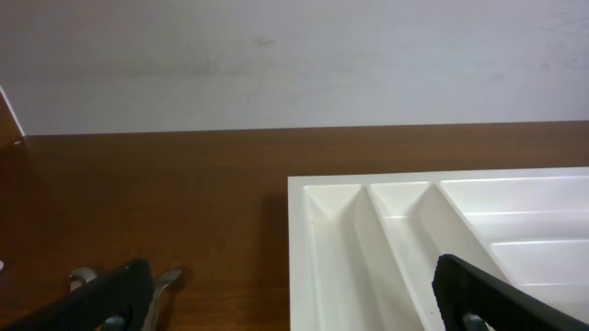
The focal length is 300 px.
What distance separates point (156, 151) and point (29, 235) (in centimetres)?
22.4

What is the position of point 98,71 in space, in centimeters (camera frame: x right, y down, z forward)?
(-36.0, -17.4, 54.0)

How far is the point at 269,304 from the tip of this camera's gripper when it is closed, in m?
0.200

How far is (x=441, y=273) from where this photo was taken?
0.301ft

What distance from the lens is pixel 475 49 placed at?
0.547 m

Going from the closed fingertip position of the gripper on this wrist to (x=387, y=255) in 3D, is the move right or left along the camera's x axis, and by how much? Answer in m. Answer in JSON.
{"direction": "right", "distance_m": 0.084}

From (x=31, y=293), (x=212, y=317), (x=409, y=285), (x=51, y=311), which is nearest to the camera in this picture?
(x=51, y=311)

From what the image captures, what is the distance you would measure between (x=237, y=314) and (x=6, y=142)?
0.600 m

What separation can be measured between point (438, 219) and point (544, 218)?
15.2 centimetres

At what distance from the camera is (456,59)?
0.555m

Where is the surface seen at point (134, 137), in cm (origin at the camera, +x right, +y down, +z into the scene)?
(-31.9, -5.7, 58.9)

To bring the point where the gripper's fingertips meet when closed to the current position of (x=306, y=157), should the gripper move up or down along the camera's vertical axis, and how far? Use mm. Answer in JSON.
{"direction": "up", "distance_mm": 48}

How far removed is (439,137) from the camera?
567 mm

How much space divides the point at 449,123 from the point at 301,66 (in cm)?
33.0

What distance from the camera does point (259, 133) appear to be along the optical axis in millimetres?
592

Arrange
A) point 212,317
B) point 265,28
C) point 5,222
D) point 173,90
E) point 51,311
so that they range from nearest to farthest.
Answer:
point 51,311 → point 212,317 → point 5,222 → point 265,28 → point 173,90

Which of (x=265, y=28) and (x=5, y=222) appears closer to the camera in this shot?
(x=5, y=222)

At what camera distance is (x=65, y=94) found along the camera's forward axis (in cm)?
55.7

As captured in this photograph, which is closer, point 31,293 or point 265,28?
point 31,293

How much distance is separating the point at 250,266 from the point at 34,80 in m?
0.557

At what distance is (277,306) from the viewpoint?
0.884ft

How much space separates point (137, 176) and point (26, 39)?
32.4 cm

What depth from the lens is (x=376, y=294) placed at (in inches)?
10.95

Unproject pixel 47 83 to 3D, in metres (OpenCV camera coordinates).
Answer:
(-0.460, -0.154, 0.546)

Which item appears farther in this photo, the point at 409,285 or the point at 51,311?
the point at 409,285

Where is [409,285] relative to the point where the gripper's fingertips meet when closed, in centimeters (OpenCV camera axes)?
(9.0, 6.0, 13.7)

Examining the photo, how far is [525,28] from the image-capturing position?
1.750 feet
